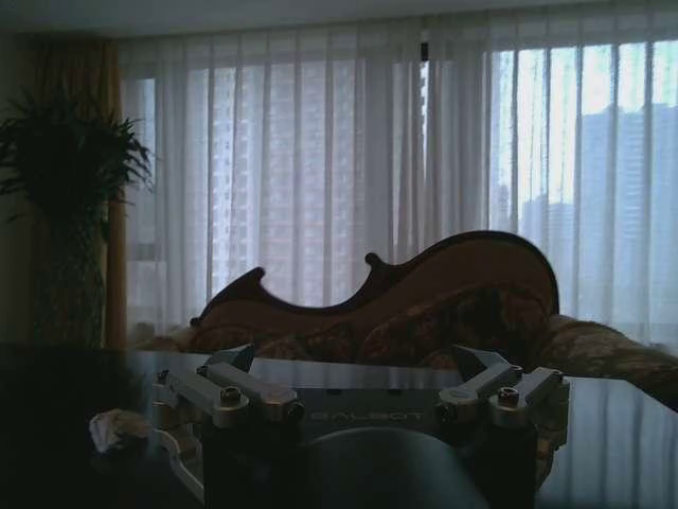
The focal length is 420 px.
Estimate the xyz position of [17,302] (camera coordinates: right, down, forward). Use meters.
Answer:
(-1.986, 0.285, 2.583)

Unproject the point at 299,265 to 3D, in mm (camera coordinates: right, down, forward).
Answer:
(-209, 50, 2546)

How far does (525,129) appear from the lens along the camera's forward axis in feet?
7.69

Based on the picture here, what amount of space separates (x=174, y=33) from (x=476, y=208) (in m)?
2.09

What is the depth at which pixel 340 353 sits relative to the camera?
1.68 m

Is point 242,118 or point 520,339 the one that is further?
point 242,118

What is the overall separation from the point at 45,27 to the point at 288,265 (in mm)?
1983

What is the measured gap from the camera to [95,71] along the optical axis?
258.3 centimetres

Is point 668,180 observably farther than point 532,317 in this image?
Yes

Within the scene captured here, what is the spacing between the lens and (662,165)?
7.269ft

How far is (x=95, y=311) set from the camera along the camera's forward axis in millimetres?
2064

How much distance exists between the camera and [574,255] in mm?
2296

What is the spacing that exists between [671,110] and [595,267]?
0.92 m

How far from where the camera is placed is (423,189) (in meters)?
2.44

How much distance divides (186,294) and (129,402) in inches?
89.05

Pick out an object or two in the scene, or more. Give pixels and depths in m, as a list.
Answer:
- tissue [118,429]: 0.404 m

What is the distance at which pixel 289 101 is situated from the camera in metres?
2.54
